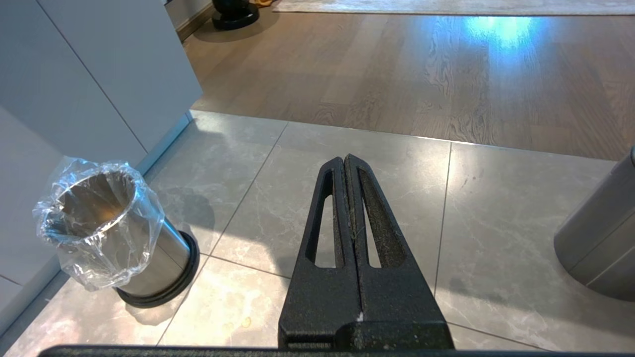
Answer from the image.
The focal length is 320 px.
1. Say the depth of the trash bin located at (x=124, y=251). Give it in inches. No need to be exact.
The trash bin located at (x=124, y=251) sits about 25 in away.
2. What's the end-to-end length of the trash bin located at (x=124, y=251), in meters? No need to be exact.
Approximately 0.39 m.
